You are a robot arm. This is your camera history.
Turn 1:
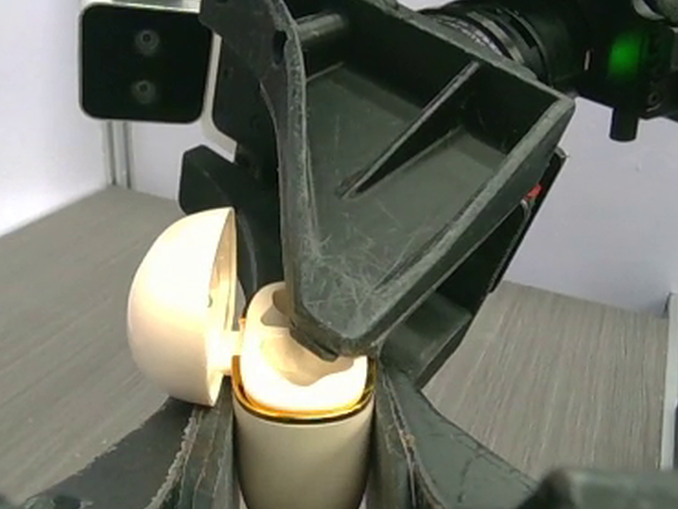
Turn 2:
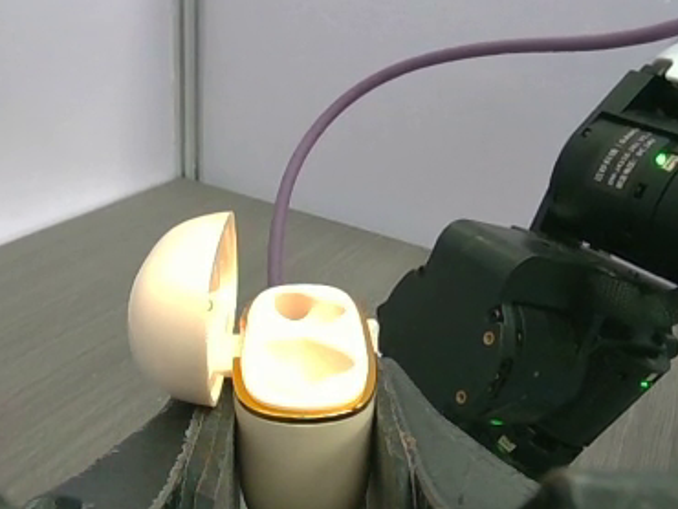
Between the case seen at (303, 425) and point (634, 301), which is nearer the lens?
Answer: case seen at (303, 425)
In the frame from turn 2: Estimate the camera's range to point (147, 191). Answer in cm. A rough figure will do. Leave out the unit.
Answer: 97
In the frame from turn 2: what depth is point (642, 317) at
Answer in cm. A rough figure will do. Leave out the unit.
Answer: 26
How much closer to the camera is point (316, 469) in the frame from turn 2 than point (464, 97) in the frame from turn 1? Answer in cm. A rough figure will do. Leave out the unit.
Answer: 6
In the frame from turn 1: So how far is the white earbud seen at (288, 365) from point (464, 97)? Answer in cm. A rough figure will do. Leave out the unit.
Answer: 8
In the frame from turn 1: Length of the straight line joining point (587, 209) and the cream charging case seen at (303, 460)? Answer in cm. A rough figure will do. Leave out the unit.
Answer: 73
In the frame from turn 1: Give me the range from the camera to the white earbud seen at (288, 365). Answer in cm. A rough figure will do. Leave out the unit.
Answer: 10
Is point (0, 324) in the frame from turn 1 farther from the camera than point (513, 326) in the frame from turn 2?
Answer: yep
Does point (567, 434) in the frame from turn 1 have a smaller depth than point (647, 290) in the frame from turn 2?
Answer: nope
